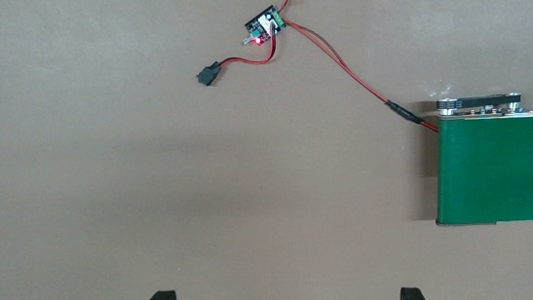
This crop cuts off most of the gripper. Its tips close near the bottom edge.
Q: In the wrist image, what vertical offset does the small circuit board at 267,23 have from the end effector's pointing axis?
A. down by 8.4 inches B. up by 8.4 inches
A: B
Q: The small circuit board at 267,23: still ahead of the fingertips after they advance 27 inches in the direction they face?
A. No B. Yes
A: A
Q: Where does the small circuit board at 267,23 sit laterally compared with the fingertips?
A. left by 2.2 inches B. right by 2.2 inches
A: A
